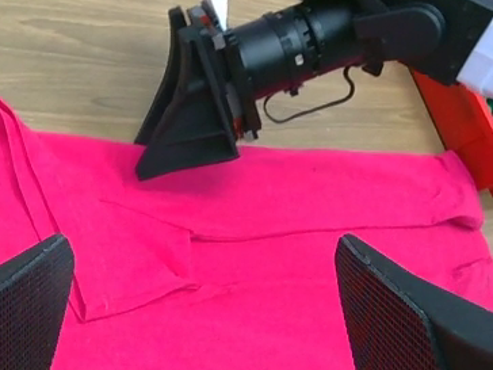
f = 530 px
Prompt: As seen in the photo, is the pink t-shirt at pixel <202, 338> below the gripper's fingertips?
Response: Yes.

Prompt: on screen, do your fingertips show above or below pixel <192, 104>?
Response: Below.

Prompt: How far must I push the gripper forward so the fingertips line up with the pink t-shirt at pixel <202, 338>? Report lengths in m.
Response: 0.083 m.

